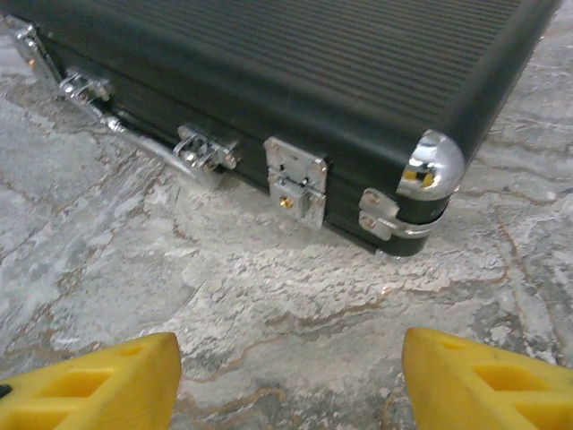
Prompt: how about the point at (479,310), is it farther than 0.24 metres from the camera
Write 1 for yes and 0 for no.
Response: 0

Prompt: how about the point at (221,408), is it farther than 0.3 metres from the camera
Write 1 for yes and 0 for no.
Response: 0

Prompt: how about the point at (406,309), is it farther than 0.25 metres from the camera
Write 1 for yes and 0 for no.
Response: 0

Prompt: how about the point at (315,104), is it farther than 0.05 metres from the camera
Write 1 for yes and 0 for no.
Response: 1

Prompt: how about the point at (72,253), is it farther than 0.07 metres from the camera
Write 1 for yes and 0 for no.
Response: 1

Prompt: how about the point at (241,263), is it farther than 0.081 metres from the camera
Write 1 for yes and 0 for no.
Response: 1

